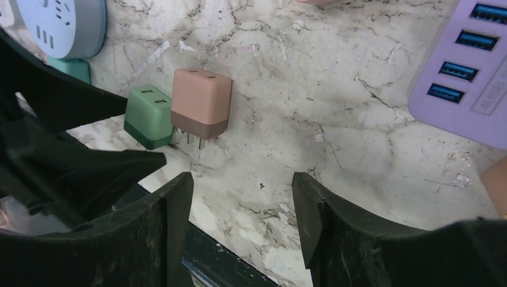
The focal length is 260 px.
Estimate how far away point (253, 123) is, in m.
0.201
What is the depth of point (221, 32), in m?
0.190
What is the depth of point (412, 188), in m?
0.157
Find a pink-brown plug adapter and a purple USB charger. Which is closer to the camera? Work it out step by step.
Pink-brown plug adapter: pixel (201, 103), depth ≈ 18.6 cm
Purple USB charger: pixel (466, 72), depth ≈ 10.5 cm
Comparison: 10.5 < 18.6
Answer: purple USB charger
